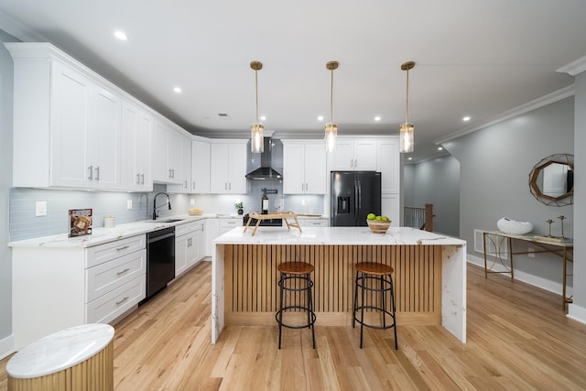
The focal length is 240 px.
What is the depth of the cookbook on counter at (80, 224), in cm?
233.6
